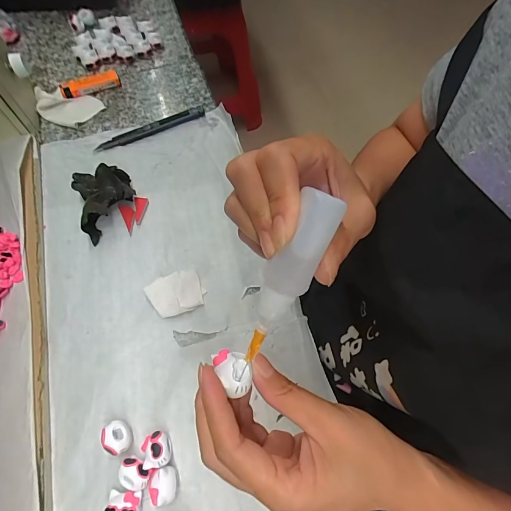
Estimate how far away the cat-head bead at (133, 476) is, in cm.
27.2
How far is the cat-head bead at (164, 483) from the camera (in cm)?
27.1
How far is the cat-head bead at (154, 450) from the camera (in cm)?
27.9
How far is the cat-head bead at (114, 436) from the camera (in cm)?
28.6
